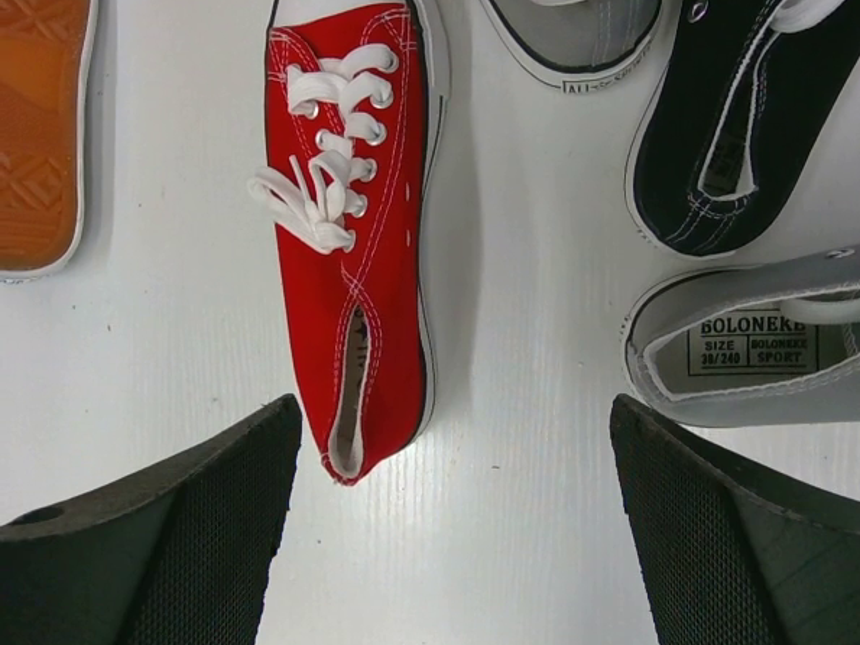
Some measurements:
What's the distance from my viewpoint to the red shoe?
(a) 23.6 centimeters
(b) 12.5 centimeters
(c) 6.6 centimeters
(a) 23.6 centimeters
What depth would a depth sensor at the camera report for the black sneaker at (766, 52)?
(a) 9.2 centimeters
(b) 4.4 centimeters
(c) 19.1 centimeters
(c) 19.1 centimeters
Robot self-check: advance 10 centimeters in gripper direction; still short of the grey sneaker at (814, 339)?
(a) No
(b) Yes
(a) No
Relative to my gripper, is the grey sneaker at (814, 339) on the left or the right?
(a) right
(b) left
(a) right
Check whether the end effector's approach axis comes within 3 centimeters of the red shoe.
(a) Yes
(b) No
(b) No
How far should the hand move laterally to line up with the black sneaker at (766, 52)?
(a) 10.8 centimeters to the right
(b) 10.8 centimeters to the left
(a) 10.8 centimeters to the right
